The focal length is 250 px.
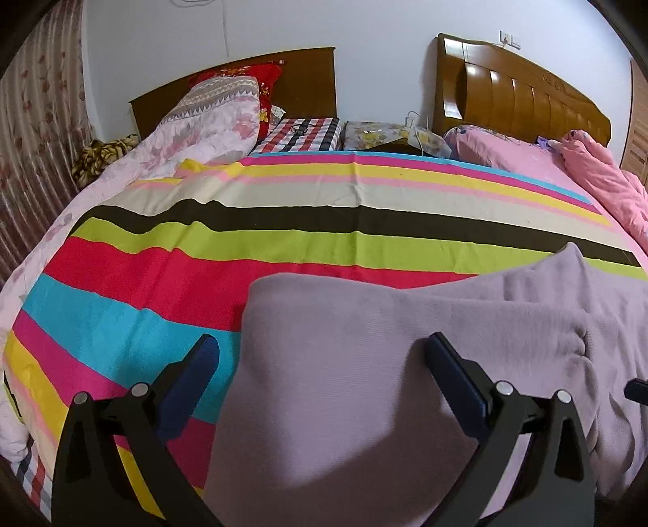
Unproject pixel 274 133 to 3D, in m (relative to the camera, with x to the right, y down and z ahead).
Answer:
(-0.243, -0.673, 1.109)

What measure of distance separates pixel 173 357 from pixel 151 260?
0.345 ft

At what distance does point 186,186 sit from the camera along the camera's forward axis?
1.010ft

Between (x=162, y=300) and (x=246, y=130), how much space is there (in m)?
0.934

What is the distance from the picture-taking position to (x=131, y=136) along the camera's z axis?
130.4 centimetres

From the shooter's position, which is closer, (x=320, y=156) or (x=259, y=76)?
(x=320, y=156)

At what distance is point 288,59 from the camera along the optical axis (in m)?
1.050

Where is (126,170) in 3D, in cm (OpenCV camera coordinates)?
(-91.4, -45.2, 82.6)

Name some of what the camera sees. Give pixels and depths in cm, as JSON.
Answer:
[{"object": "striped bedsheet", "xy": [283, 243], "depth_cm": 22.3}]

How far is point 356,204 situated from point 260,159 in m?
0.214

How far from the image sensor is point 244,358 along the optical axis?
115 mm

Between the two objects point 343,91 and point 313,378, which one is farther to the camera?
point 343,91

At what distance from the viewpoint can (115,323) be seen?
0.479ft

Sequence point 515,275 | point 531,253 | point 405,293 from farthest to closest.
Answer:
1. point 531,253
2. point 515,275
3. point 405,293

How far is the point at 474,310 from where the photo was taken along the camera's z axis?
4.75 inches

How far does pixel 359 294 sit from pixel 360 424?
0.066 meters

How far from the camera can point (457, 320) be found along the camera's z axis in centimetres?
11.8

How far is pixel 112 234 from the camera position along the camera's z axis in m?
0.227
